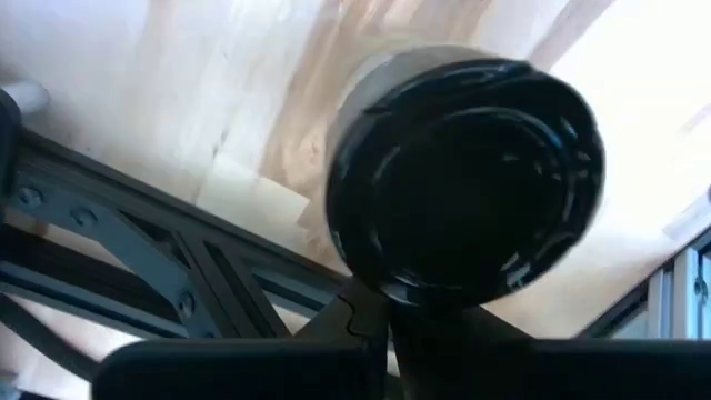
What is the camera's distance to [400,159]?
6.2 cm

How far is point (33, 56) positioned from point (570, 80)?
0.214m

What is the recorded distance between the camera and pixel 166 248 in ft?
0.487

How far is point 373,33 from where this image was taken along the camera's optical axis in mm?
138

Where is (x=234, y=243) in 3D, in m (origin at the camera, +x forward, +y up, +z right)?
(0.166, -0.019, -0.057)

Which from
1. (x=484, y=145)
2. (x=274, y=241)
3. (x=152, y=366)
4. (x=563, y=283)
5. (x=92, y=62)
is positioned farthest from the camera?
(x=563, y=283)

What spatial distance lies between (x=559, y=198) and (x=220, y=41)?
130mm

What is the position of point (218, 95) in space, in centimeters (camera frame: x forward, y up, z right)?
(14.7, 4.5, -5.7)

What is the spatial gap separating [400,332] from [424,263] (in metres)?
0.023

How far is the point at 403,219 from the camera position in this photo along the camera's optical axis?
0.066 m

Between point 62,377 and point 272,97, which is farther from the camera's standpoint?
point 62,377

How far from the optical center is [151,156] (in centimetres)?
15.9

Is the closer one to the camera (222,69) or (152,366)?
(152,366)

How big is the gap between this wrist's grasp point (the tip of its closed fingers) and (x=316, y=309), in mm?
85

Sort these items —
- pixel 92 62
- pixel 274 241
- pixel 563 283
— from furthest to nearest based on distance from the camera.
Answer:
pixel 563 283 → pixel 274 241 → pixel 92 62

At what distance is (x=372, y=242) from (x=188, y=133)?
12.1 cm

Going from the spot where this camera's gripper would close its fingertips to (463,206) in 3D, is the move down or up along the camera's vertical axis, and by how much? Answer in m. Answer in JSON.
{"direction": "up", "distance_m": 0.019}

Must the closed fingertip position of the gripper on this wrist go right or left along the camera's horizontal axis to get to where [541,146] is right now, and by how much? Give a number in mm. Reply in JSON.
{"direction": "right", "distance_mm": 22}

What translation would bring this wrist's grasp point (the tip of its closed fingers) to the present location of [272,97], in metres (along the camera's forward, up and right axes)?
(0.039, 0.063, -0.045)

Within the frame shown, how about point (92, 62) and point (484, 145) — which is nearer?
point (484, 145)

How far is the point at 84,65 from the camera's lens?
0.139m

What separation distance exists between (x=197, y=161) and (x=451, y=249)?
13.1 centimetres

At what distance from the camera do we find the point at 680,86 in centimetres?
15.3

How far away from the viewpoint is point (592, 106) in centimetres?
15.5

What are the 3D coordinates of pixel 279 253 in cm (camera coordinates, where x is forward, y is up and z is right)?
(18.0, -2.5, -3.9)

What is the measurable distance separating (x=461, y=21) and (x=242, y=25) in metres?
0.083

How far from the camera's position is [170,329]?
18.3 centimetres
